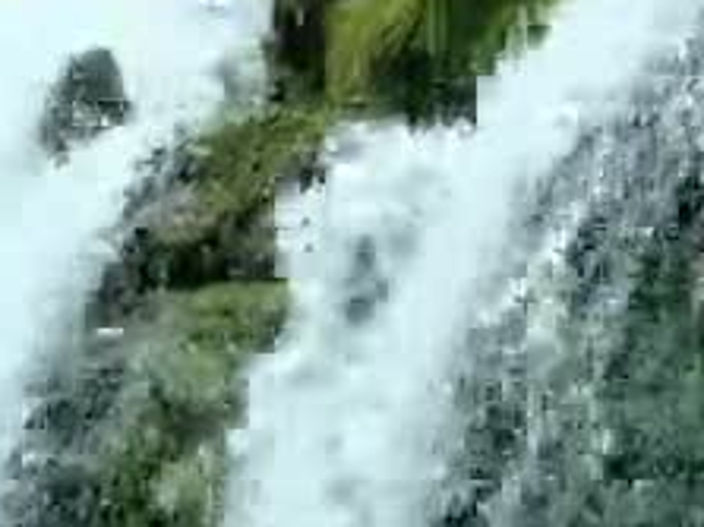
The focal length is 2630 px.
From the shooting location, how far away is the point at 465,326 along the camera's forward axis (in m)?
6.25

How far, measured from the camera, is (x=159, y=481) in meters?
6.51

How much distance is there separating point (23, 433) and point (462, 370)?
56.8 inches

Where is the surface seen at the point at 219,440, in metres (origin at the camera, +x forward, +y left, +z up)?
(6.48, 0.33, -0.44)

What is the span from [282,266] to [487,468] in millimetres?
1065

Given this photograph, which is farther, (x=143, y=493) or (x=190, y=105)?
(x=190, y=105)

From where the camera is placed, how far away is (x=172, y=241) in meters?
7.10

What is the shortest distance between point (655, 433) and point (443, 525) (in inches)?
21.8

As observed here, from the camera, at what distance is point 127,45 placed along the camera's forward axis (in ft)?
28.2

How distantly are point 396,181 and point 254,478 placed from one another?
87cm

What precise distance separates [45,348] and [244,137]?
798 mm

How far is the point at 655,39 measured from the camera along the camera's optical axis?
20.5 feet

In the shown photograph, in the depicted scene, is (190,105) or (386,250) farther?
(190,105)

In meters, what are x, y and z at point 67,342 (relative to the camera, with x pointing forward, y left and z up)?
(7.17, 0.77, -0.21)

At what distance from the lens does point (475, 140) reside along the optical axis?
674 centimetres

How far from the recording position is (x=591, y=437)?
19.2 feet

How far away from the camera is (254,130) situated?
23.8ft

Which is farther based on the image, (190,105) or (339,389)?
(190,105)

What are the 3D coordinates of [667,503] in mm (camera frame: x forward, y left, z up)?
(5716, -687, -522)

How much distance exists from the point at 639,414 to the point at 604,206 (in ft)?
1.83

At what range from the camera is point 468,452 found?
6049 millimetres
